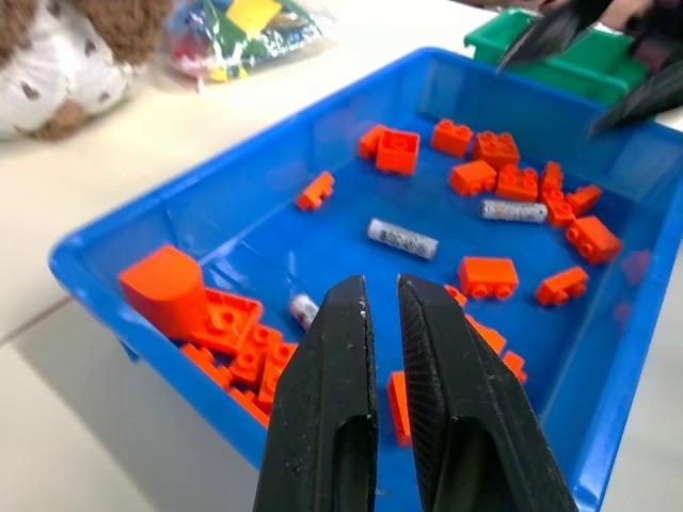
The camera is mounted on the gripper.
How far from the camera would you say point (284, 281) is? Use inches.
10.0

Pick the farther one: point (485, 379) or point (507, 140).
point (507, 140)

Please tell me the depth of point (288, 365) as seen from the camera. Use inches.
2.7

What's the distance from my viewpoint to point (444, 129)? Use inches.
13.9

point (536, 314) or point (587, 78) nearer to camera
point (536, 314)

